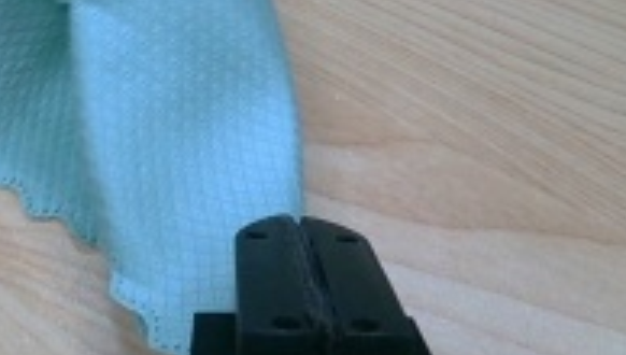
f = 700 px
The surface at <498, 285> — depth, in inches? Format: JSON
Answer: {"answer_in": 5.8}
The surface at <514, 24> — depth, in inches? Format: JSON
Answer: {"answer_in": 7.9}
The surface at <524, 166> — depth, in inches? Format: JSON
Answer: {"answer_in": 6.6}
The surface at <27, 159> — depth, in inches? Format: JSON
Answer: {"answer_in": 6.0}
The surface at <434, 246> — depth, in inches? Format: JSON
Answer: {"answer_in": 5.9}
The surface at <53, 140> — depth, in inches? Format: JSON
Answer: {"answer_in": 6.1}
